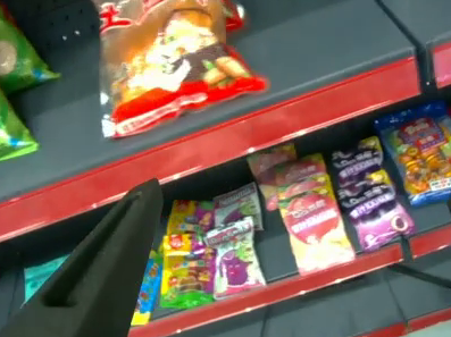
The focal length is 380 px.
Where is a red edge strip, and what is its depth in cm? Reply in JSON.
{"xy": [385, 85], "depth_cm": 38.2}
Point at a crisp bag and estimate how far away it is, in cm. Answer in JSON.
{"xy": [173, 72], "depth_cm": 38.4}
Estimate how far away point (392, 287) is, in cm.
104.5
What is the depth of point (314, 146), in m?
0.849
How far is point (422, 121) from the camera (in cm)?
79.3
